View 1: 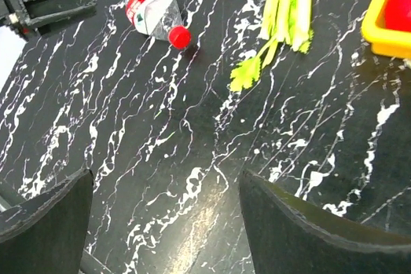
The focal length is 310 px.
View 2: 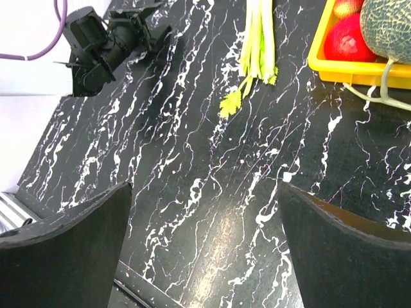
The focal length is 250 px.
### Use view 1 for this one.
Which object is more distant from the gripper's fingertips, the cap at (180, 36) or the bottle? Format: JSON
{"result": "bottle"}

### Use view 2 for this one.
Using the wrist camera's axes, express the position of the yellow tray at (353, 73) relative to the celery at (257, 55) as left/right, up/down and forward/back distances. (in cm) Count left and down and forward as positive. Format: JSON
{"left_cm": -11.0, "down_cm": 6.9, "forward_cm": -11.5}

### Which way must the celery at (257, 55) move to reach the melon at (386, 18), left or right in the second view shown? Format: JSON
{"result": "right"}

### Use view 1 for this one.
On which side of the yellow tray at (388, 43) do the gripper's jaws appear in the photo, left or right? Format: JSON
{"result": "left"}

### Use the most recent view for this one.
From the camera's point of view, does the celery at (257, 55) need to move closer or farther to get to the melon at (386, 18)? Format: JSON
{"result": "closer"}

